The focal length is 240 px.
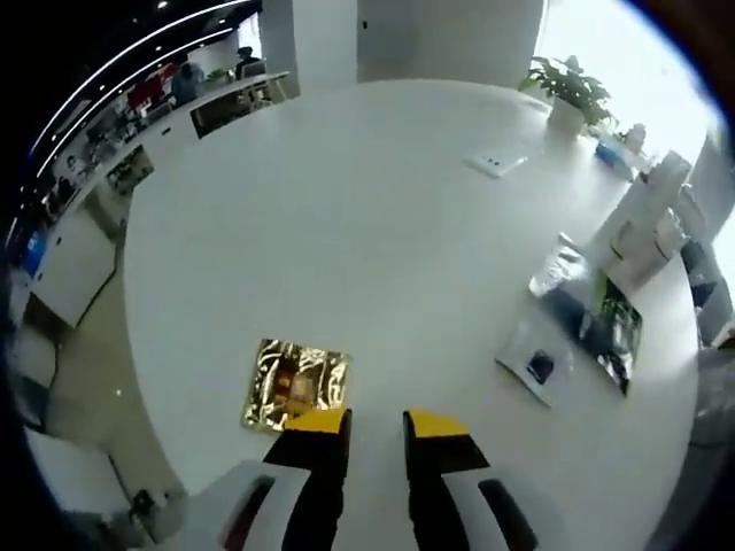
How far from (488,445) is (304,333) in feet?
0.460

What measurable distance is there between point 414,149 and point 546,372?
300 millimetres

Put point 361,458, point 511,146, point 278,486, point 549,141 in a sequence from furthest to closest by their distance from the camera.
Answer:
point 549,141 > point 511,146 > point 361,458 > point 278,486

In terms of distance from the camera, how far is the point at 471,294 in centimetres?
17.2

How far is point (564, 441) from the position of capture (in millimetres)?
115

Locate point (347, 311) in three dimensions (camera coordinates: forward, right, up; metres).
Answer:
(0.163, -0.021, -0.008)

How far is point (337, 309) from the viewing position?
0.164 meters

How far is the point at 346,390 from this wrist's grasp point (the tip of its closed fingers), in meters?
0.022

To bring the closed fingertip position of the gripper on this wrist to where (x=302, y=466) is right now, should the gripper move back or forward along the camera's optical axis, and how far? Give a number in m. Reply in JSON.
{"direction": "back", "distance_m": 0.060}

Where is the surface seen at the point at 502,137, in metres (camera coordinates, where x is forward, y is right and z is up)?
(0.348, 0.240, 0.315)

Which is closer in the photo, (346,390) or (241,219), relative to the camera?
(346,390)

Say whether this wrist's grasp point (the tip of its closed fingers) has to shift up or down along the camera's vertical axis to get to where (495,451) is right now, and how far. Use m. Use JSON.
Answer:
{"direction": "down", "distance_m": 0.045}

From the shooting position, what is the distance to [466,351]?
15.0 centimetres

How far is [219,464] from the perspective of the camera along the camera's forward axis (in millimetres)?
107

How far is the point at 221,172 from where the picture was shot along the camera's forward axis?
264 mm

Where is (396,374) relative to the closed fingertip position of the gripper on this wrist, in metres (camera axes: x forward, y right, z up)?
(0.019, 0.014, 0.005)

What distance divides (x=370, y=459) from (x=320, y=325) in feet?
0.299

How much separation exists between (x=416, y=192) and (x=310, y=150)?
0.168 meters

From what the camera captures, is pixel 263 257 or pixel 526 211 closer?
pixel 263 257

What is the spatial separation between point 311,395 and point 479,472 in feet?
0.347

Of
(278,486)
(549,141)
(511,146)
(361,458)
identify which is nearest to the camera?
(278,486)

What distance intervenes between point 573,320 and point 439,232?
14.3 centimetres

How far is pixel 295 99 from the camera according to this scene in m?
0.461

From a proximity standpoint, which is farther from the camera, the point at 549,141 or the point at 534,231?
the point at 549,141

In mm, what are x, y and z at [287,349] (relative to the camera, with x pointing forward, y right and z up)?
(149, -59, -33)

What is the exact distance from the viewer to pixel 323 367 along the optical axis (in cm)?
14.4

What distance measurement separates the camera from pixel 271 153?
28.1cm
